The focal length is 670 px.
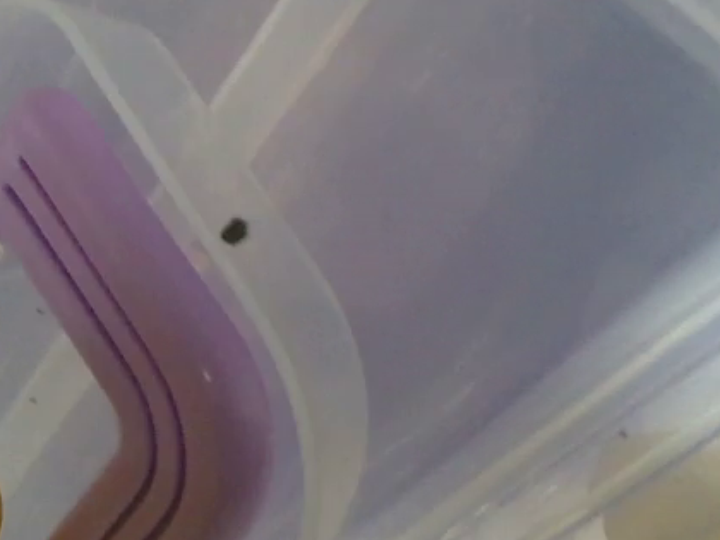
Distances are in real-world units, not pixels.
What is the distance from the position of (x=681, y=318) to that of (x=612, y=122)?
48 millimetres

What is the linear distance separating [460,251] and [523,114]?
0.04 meters

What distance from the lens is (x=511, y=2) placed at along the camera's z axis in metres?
0.16

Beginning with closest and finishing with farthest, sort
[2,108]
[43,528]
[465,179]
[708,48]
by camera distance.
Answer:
1. [708,48]
2. [465,179]
3. [2,108]
4. [43,528]

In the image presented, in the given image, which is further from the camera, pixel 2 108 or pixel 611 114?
pixel 2 108

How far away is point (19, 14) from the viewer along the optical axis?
0.23 metres

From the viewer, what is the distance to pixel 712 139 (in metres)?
0.15

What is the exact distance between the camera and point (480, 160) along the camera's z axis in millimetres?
171

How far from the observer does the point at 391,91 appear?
7.00 inches

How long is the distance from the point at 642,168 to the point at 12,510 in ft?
0.92

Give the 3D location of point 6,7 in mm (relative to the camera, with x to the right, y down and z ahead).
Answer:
(-129, -96, 227)

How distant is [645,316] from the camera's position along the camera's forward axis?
0.17 meters

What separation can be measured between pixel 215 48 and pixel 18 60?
8.8 centimetres

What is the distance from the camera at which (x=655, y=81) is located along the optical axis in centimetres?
15.1

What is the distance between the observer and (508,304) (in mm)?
176

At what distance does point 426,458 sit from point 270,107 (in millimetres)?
111

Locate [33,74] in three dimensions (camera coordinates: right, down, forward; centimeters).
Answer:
(-11.8, -7.1, 22.9)

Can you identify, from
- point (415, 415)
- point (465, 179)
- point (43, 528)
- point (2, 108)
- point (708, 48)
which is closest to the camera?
point (708, 48)

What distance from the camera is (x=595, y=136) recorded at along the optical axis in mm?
159

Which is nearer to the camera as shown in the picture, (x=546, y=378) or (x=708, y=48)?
(x=708, y=48)

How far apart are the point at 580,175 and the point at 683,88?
28 mm

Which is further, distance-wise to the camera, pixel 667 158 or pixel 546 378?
pixel 546 378

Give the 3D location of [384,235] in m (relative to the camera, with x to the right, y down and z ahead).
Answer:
(0.007, -0.010, 0.186)
